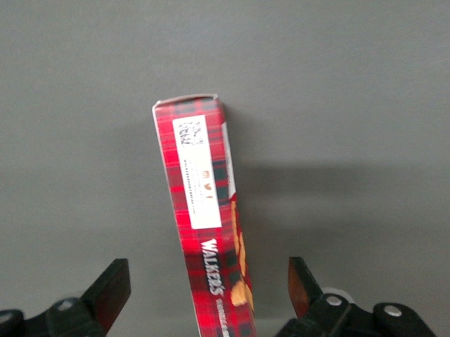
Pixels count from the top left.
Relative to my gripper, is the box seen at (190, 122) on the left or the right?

left

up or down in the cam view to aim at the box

up

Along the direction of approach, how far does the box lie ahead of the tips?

around 2 cm

